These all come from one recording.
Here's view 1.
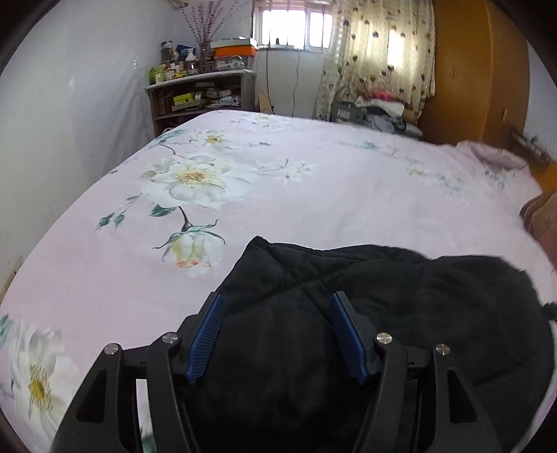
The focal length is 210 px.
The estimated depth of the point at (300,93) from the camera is 1.38 m.
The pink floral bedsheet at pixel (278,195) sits 0.33 m from the camera.
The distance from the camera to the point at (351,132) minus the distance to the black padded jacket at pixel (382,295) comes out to 0.58 m.
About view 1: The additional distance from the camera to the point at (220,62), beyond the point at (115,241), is 0.89 m.
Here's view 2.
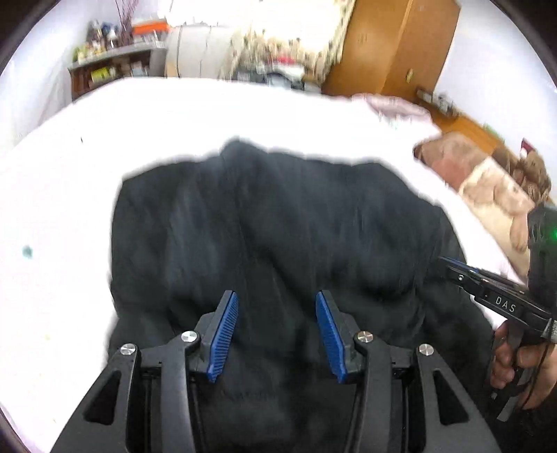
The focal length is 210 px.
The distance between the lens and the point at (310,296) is 0.15 m.
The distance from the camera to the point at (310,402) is 0.11 m.
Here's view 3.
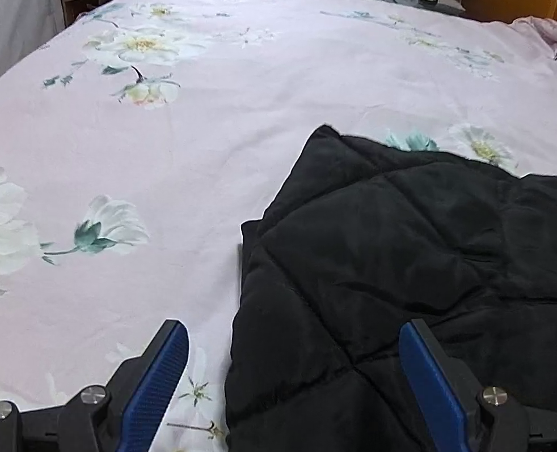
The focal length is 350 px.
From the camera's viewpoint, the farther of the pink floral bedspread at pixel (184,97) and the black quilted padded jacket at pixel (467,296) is the pink floral bedspread.
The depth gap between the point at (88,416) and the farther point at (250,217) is 0.21 m.
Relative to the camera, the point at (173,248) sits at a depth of 0.24 m.
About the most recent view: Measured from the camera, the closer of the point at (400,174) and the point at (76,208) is the point at (400,174).
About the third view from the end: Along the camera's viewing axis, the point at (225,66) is 1.12 m out.
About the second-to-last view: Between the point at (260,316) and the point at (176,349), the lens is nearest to the point at (176,349).
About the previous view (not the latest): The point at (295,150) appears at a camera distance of 0.42 m.
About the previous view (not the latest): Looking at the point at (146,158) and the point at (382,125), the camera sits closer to the point at (146,158).
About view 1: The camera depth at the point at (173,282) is 0.19 m.
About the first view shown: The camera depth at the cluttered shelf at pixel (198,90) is 1.17 m.
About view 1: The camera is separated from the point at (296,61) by 1.20 m.
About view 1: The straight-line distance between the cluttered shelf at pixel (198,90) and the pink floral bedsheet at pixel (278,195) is 1.40 m.
